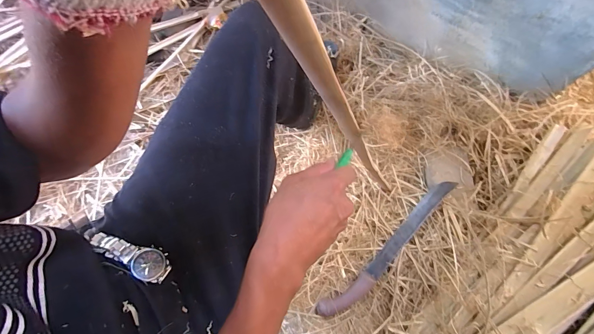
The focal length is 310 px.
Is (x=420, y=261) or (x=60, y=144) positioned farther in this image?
(x=420, y=261)

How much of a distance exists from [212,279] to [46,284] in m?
0.16

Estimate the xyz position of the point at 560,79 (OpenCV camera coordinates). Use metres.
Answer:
(0.604, -0.201, 0.703)

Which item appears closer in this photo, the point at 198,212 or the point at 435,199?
the point at 198,212

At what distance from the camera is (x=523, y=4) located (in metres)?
0.64

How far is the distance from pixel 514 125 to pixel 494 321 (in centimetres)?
44.0

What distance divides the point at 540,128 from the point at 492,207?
8.67 inches

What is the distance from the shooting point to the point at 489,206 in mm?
699

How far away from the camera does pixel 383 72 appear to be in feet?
2.86

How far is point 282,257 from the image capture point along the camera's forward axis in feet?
0.82

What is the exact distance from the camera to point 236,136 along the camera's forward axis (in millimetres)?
354

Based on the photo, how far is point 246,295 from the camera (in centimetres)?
23.9

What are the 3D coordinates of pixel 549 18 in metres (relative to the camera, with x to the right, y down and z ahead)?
(0.518, -0.305, 0.626)

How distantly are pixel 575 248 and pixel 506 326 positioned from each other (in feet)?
0.65

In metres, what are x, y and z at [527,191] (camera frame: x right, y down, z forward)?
(0.497, 0.053, 0.660)

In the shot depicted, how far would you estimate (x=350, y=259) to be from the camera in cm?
68.8

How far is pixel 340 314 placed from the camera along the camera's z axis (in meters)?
0.67

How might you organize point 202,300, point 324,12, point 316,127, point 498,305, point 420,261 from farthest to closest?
point 324,12
point 316,127
point 420,261
point 498,305
point 202,300

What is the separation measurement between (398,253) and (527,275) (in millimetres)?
234

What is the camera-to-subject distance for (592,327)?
529 mm

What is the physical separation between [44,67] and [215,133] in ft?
0.67

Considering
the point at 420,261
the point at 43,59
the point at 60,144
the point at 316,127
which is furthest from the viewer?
the point at 316,127
